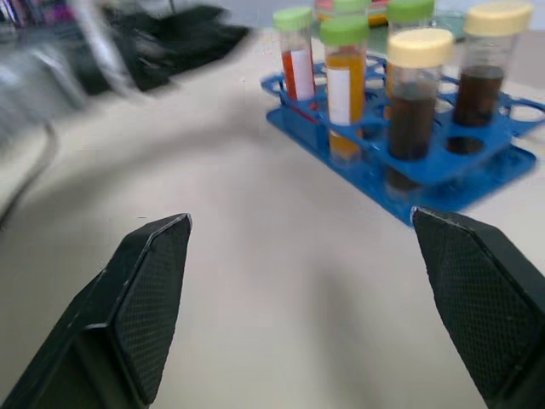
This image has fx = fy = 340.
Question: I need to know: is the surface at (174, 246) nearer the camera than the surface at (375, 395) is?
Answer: yes

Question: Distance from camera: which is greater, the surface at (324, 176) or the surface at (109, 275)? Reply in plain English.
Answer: As for the surface at (324, 176) and the surface at (109, 275), the farther away is the surface at (324, 176).

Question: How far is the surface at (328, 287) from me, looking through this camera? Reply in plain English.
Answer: The range from the camera to the surface at (328, 287) is 19.6 centimetres.

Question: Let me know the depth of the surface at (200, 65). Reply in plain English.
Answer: Along the camera's viewing axis, the surface at (200, 65) is 26.6 centimetres out.

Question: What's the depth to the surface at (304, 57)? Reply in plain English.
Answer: The z-distance from the camera to the surface at (304, 57) is 29.8 centimetres.

